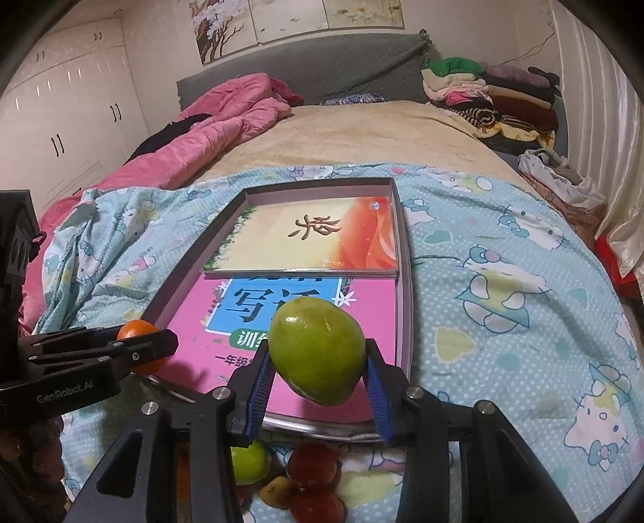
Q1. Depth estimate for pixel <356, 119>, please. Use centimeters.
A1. 79.5 centimeters

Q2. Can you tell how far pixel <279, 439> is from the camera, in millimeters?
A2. 129 millimeters

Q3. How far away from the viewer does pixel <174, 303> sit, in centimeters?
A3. 22.7 centimeters

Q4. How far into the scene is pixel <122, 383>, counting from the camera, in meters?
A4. 0.150 meters

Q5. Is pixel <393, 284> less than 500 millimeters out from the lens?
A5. Yes

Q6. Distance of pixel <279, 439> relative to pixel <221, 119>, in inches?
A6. 58.1 inches

